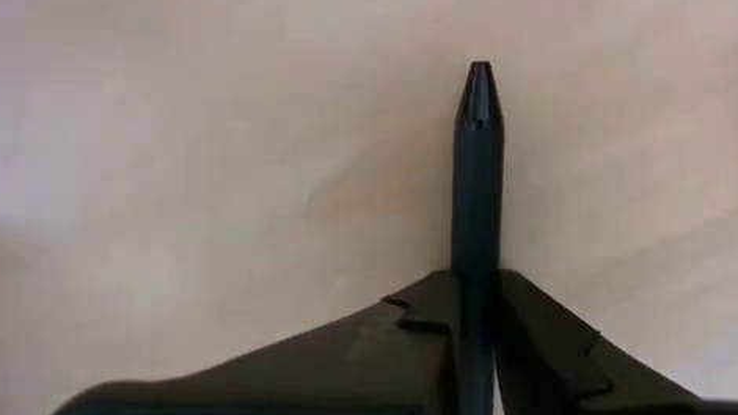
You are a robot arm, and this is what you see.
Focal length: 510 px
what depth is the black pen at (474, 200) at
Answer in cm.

10.0 cm

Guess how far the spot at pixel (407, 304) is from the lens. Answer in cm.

8.5 cm

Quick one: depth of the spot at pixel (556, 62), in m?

0.099 m

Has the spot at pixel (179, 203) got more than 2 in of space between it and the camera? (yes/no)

Yes

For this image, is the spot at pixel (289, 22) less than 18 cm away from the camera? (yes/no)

Yes

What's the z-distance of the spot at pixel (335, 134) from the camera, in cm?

10.4 cm

